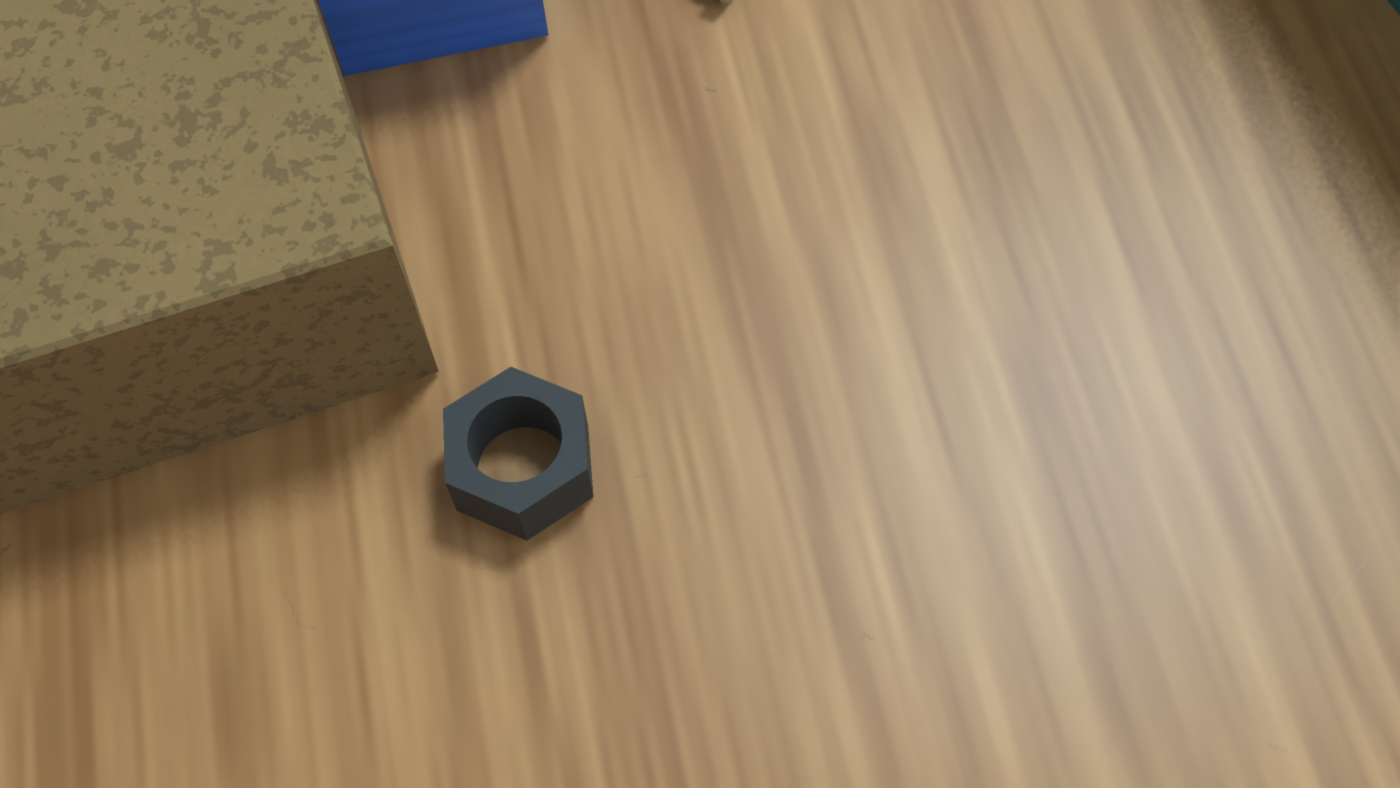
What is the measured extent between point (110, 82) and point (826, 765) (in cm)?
13.1

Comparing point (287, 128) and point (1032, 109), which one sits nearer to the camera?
point (287, 128)

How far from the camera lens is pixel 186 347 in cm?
20.6

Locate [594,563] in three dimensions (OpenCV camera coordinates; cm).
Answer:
(-1.5, 2.3, 22.1)

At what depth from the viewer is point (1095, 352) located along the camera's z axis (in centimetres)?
23.4

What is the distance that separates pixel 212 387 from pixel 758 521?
0.251ft

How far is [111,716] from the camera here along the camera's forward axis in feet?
0.697

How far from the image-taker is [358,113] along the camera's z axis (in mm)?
255

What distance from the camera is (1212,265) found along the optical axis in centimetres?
24.0

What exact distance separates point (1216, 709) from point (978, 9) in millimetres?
119

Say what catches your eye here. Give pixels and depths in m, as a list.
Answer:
- nut (499, 416): 0.225 m

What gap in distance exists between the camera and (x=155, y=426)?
0.720ft

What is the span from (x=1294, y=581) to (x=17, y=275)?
6.76 inches

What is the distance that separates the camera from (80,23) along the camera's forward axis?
21.8 cm

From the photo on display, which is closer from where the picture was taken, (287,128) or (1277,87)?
(287,128)

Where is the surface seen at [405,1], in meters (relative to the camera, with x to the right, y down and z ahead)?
(-0.045, -0.060, 0.246)

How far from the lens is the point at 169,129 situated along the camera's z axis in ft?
0.689

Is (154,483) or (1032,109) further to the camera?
(1032,109)
